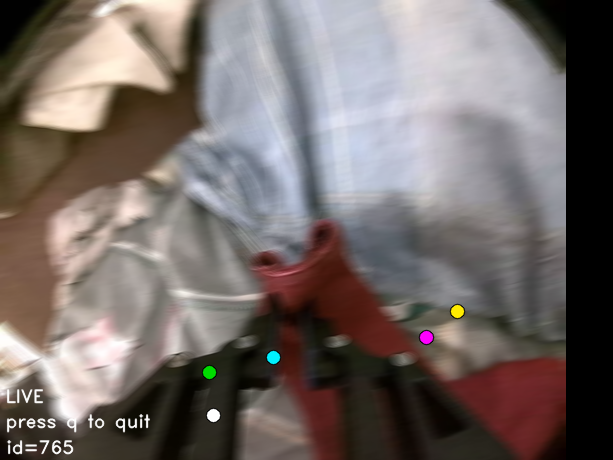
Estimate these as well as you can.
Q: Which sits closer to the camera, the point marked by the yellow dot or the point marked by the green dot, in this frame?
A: point marked by the green dot
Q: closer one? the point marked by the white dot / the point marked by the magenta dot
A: point marked by the white dot
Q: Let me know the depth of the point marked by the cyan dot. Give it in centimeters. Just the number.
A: 7.4
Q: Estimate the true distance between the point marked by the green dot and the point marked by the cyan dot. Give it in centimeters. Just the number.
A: 2.5
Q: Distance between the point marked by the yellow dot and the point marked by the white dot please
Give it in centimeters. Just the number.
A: 19.0
